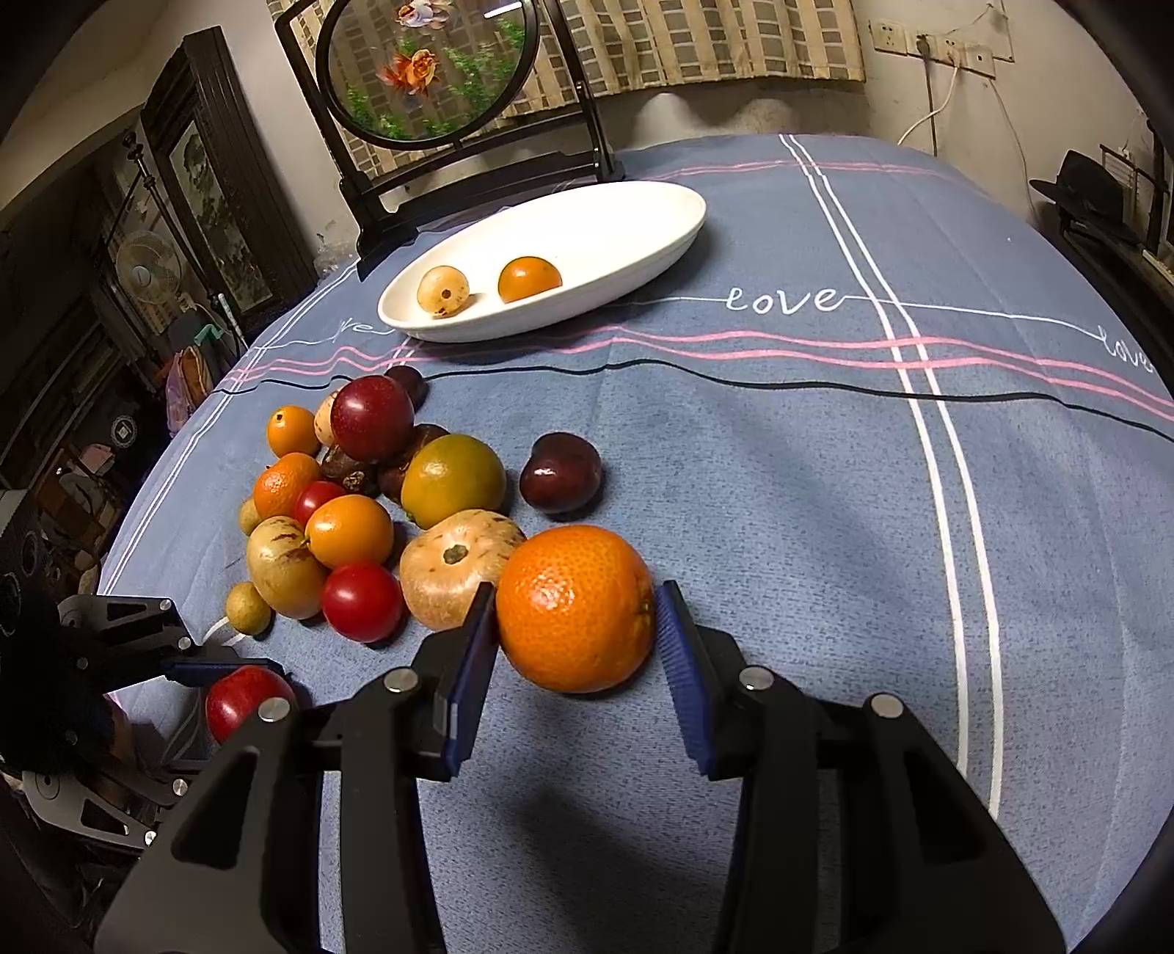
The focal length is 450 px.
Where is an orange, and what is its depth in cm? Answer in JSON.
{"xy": [572, 591], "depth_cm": 10.2}
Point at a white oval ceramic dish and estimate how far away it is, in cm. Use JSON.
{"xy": [609, 236], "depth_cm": 32.6}
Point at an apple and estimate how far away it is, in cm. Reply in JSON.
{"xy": [234, 697], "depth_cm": 11.5}
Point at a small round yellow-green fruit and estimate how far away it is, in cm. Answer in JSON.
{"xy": [246, 610], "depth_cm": 16.7}
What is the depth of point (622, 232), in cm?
32.3
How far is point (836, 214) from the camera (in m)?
0.261
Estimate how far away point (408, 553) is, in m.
0.146
